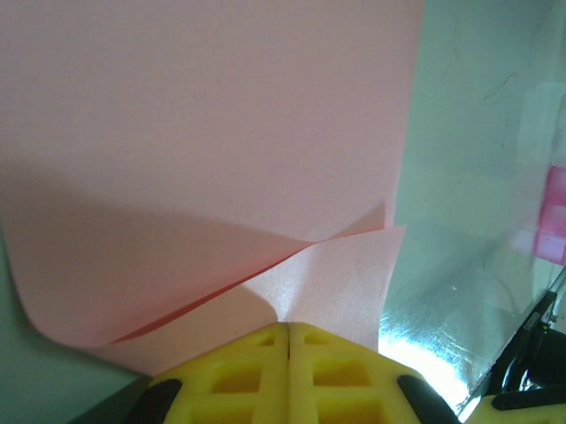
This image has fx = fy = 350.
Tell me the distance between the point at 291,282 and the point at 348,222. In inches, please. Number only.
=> 1.0
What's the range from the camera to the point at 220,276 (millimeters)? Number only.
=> 76
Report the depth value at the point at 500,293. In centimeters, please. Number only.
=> 25.9
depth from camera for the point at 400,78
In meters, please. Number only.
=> 0.103
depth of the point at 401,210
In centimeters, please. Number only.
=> 12.3
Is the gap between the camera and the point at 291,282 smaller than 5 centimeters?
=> Nope.
